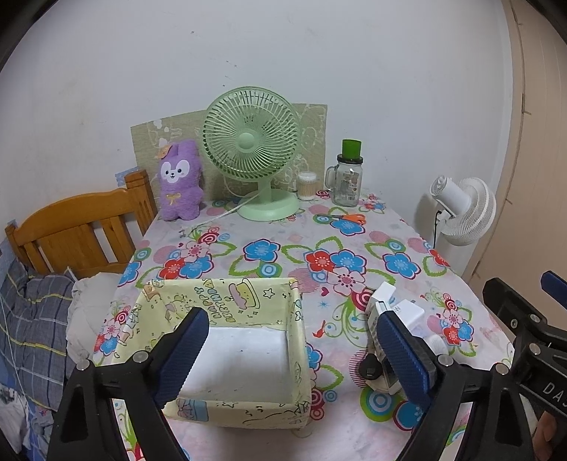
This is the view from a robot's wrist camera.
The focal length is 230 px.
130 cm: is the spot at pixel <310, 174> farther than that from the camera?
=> no
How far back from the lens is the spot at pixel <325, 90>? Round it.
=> 59 cm
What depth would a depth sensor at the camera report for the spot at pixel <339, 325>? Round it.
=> 31 cm
